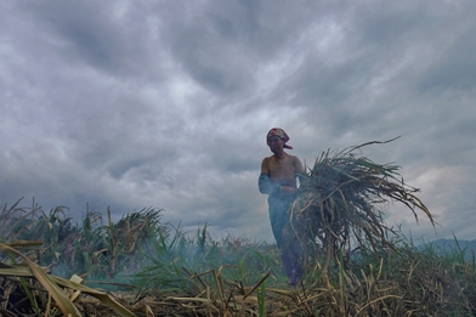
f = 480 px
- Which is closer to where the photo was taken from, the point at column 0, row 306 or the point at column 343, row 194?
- The point at column 0, row 306.
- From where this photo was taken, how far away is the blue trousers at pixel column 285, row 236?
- Approximately 4.36 m.
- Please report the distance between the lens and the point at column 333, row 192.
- Approximately 3.99 m.
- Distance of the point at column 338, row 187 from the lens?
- Approximately 3.99 m.
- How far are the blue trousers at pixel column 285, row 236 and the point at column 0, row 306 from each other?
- Approximately 2.90 m.
